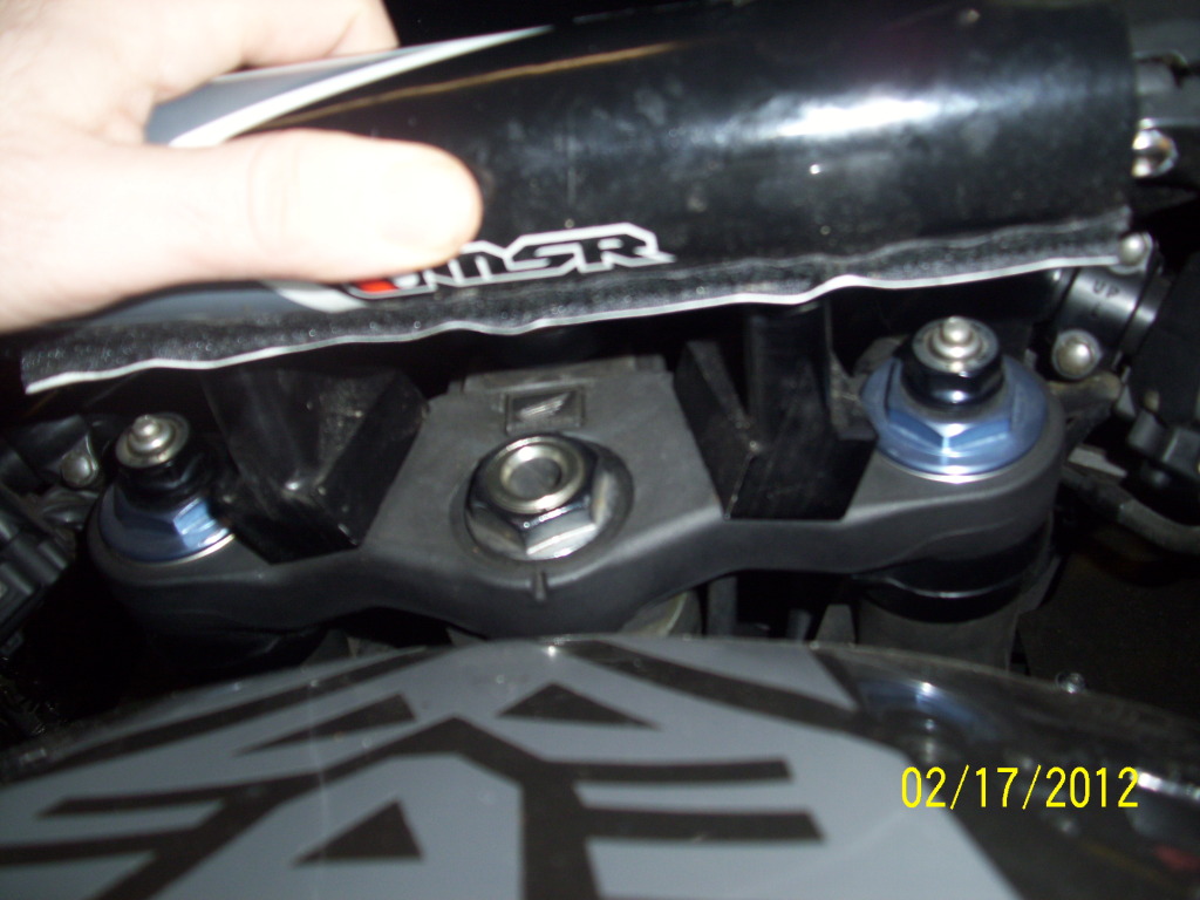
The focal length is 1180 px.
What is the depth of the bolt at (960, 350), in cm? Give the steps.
Endpoints: (911, 346), (999, 346)
Actual span ~ 2.2 cm
Span in the image = 999 - 911 = 88 px
Distance from the camera = focal length * actual span / span in the image = 1180 * 2.2 / 88 = 29.5 cm
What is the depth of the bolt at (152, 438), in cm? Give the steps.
Endpoints: (117, 440), (188, 440)
Actual span ~ 1.9 cm
Span in the image = 188 - 117 = 71 px
Distance from the camera = focal length * actual span / span in the image = 1180 * 1.9 / 71 = 31.6 cm
